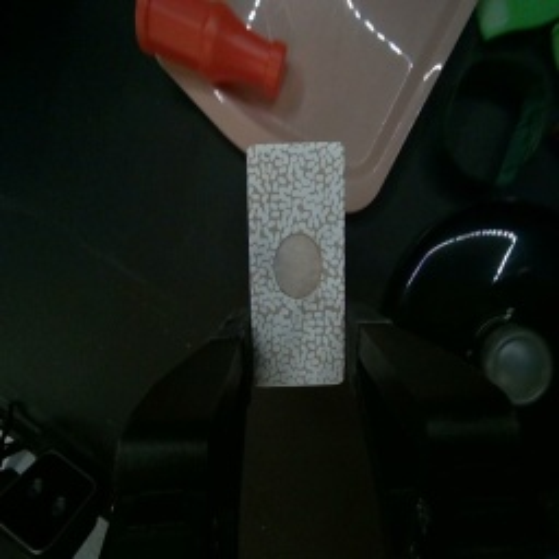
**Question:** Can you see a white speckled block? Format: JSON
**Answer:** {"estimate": true}

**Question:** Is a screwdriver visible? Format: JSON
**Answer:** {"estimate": false}

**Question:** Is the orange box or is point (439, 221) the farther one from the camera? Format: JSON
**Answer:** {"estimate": null}

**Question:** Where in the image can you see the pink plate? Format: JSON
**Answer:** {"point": [389, 105]}

